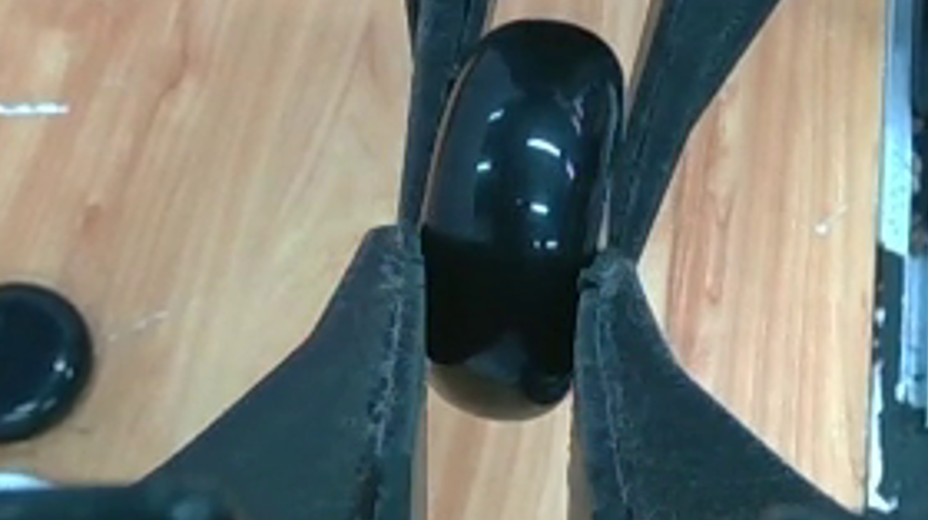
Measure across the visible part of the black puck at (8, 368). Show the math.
Real size: about 4.6 cm
Edges: (8, 286), (8, 442)
Size in the image = 442 - 286 = 156 px
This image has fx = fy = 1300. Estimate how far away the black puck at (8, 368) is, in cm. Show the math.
Depth = focal length * real size / size in the image = 1300 * 4.6 / 156 = 38.3 cm
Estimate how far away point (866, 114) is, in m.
0.467
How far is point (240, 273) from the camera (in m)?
0.421
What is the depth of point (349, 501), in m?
0.076
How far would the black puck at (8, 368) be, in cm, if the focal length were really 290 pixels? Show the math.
Depth = focal length * real size / size in the image = 290 * 4.6 / 156 = 8.6 cm
